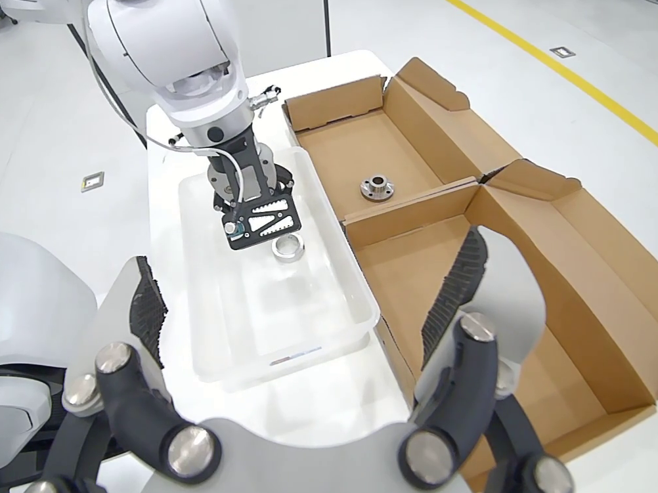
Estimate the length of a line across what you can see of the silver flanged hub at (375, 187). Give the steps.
True size: about 5.6 cm
Edges: (360, 187), (393, 187)
Size in the image = 393 - 360 = 33 px
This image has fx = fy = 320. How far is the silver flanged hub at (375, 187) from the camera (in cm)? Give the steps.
Depth = focal length * true size / size in the image = 320 * 5.6 / 33 = 54.3 cm
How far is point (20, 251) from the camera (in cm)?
41.2
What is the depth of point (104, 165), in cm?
162.8
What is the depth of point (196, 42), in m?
0.238
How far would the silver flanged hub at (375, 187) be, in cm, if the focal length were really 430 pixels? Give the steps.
Depth = focal length * true size / size in the image = 430 * 5.6 / 33 = 73.0 cm
